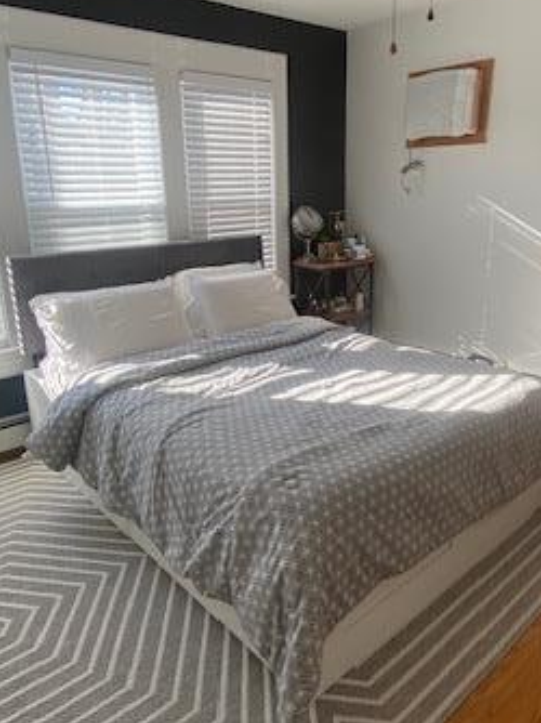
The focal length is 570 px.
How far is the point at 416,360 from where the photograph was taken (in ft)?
8.56

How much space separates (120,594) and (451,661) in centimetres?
116

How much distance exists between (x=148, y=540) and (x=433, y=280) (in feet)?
8.77

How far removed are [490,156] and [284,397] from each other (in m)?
2.25

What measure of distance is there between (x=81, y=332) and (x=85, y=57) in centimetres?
146

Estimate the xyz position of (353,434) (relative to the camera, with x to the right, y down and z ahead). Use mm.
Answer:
(284, 238, 1904)

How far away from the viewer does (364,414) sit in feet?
6.77

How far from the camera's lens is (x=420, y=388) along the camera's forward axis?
2.29 m

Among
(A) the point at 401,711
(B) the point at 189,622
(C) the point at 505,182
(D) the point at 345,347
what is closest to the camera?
(A) the point at 401,711

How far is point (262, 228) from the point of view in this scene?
3959 millimetres

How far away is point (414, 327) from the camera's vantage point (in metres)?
4.16

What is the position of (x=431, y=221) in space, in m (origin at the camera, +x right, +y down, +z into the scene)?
(1.12, -0.96, 3.85)

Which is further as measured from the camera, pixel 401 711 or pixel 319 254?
pixel 319 254

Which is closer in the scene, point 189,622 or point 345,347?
point 189,622

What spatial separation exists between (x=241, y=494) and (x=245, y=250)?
239 cm

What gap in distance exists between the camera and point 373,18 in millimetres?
3741

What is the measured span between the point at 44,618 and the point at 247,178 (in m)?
2.80

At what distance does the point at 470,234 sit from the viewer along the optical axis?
3651 mm

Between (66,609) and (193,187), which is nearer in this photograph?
(66,609)

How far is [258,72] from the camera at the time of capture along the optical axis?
366 centimetres

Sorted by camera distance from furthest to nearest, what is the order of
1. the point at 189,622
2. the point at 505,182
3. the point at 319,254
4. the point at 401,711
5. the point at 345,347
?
the point at 319,254 > the point at 505,182 > the point at 345,347 > the point at 189,622 > the point at 401,711

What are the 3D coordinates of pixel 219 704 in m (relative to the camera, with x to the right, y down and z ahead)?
(-0.14, 0.97, 1.67)

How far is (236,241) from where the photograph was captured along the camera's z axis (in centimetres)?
371
